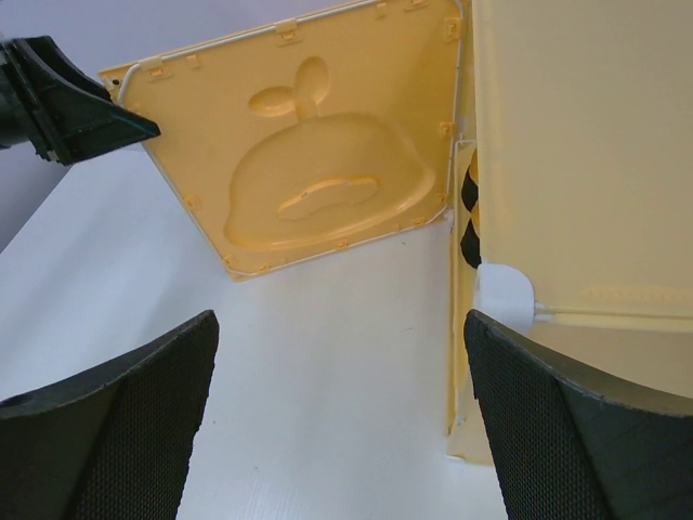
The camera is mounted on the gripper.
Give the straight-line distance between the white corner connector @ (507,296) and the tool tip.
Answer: 8.0 cm
